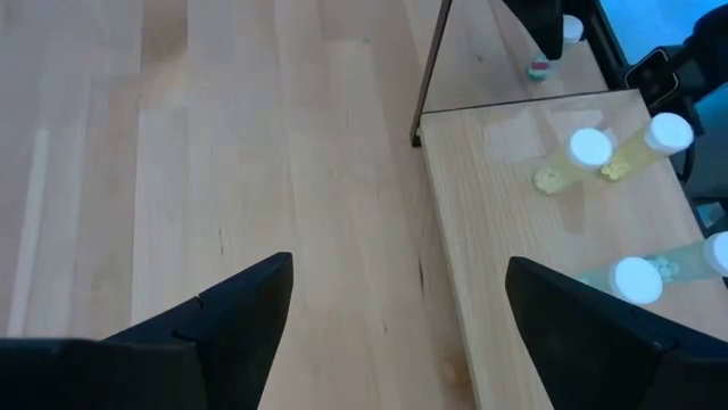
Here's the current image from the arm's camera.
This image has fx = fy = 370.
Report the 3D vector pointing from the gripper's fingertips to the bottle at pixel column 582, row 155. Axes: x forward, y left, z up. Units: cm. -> [12.1, -12.6, 5.2]
